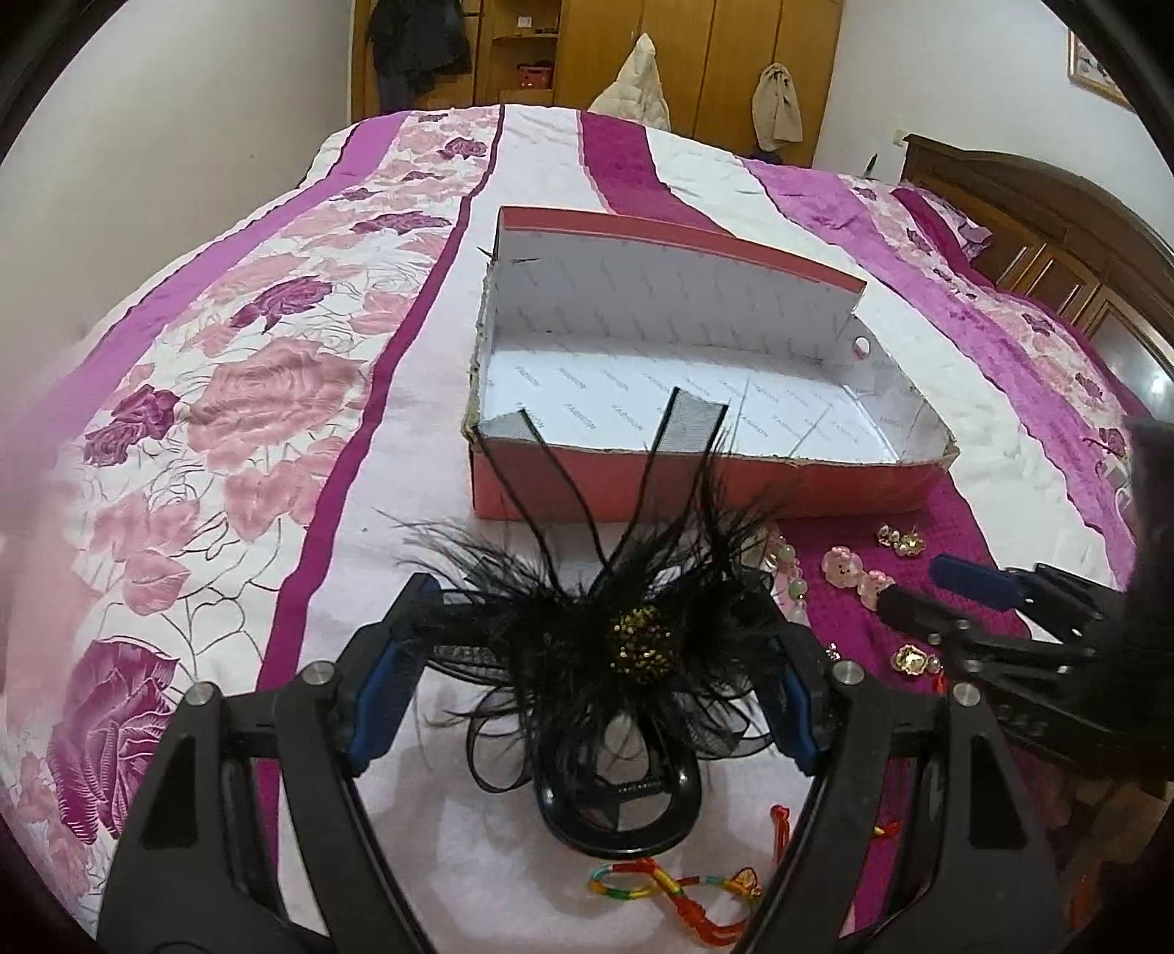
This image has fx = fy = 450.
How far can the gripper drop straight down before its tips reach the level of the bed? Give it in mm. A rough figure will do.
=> approximately 38 millimeters
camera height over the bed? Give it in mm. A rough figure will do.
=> approximately 157 millimeters
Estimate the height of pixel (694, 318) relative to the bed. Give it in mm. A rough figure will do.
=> approximately 16 millimeters
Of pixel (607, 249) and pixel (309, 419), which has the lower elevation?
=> pixel (309, 419)
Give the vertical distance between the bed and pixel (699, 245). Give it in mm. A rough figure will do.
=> approximately 74 millimeters
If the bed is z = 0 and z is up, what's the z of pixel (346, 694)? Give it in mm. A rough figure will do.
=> approximately 79 millimeters
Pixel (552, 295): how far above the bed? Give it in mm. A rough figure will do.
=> approximately 26 millimeters
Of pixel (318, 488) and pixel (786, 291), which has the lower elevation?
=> pixel (318, 488)
